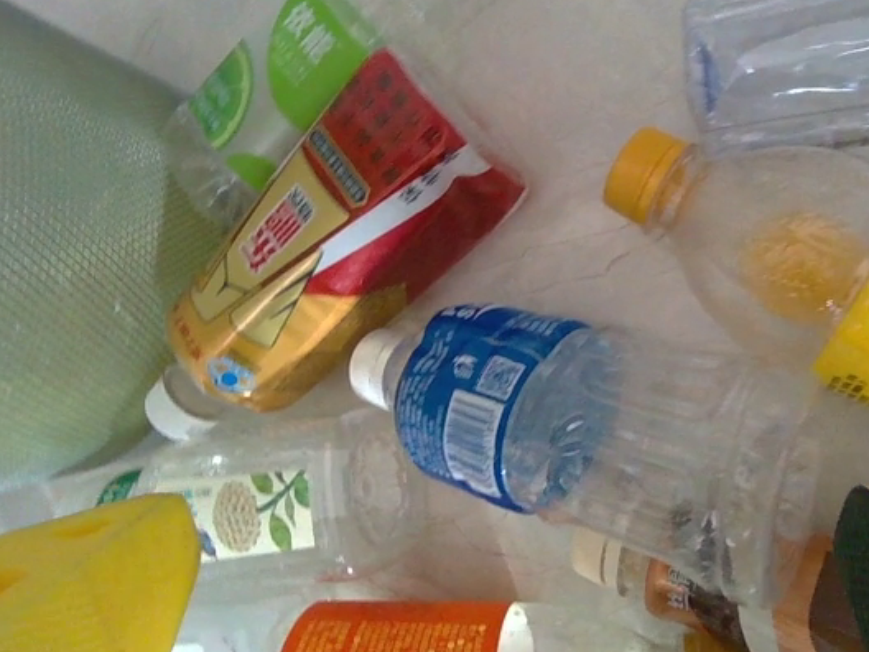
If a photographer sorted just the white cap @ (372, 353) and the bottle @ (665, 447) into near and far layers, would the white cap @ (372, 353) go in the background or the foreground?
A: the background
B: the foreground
A
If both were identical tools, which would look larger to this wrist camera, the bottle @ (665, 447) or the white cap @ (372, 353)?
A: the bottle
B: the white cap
A
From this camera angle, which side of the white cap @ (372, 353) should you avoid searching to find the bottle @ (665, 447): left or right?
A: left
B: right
A
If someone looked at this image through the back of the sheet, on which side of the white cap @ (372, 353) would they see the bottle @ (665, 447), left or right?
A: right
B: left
B
